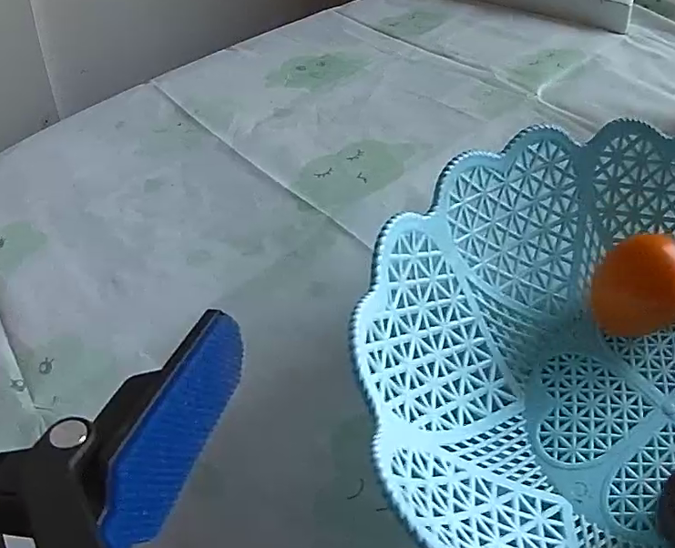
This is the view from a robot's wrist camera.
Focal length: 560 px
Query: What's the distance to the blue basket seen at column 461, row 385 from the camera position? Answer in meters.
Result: 0.178 m.
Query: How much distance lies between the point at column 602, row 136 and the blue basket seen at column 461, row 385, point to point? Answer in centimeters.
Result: 12.0 cm.
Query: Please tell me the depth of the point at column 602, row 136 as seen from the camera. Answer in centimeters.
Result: 20.8 cm.
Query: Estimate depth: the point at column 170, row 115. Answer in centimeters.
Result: 33.2 cm.
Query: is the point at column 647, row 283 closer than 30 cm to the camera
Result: Yes.
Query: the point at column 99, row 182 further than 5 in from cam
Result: Yes.
